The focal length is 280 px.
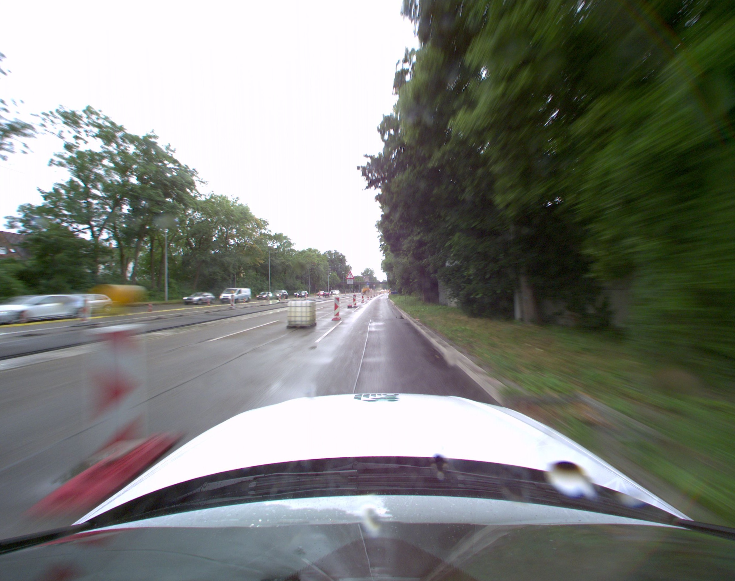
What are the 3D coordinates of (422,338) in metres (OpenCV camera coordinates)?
(1.60, 1.56, 8.76)

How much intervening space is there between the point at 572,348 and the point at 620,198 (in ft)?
9.59

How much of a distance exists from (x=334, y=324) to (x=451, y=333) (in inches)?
244

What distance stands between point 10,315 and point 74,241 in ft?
51.0

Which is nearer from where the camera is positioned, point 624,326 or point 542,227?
point 624,326

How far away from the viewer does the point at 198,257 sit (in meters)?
38.9

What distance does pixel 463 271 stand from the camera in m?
11.4

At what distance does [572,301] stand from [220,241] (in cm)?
4717

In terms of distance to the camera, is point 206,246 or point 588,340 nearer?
point 588,340

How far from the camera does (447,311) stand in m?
14.5

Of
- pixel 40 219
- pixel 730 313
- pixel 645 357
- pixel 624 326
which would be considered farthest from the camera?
pixel 40 219

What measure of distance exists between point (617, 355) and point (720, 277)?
2441mm

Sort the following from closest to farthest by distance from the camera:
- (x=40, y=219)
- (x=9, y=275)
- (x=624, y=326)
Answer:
(x=624, y=326) → (x=9, y=275) → (x=40, y=219)

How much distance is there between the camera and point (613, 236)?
5.03 meters

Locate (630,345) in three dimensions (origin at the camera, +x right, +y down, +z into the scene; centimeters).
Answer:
(437, 94, 466)

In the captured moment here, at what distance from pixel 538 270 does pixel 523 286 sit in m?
0.71

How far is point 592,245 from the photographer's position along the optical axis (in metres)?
5.37

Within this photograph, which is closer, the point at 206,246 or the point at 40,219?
the point at 40,219

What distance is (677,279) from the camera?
11.9 feet

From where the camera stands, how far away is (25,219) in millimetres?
27200

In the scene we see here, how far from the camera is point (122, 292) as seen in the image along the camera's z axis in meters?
27.2

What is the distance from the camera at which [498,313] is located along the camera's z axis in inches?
447

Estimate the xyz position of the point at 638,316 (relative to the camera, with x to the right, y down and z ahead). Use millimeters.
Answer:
(4170, 420, 4308)
